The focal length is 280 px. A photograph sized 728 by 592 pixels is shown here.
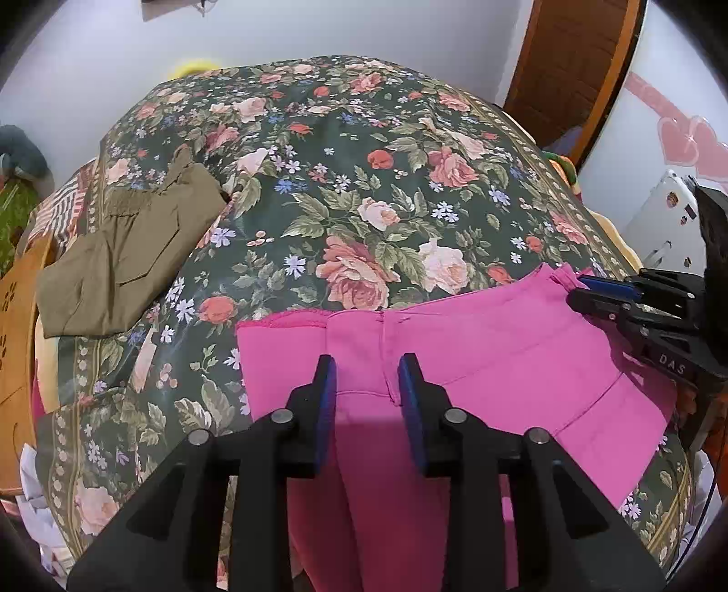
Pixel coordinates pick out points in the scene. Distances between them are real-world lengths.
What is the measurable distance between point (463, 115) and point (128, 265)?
506 millimetres

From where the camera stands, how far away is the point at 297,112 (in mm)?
367

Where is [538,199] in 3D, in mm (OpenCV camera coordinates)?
(202, -111, 270)

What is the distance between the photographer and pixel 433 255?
20.9 cm

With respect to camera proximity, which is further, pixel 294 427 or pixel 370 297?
pixel 370 297

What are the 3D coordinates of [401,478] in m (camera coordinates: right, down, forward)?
(0.014, 0.073, 0.092)

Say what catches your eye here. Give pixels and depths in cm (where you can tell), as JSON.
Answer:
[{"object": "dark green floral bedspread", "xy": [364, 181], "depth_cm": 23.8}, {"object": "olive green garment", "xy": [122, 254]}, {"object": "pale wall", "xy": [318, 27]}]

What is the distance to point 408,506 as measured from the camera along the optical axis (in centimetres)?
8.5

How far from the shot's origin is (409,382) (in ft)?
0.322

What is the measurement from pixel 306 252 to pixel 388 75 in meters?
0.395

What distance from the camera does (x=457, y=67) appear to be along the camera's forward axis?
1.349m

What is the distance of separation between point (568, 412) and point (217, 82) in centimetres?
70.0

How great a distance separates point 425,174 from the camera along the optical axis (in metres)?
0.251

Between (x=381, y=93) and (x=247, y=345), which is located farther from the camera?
(x=381, y=93)

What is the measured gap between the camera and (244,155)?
0.232 meters

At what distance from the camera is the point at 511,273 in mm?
204

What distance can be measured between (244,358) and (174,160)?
33.2 cm
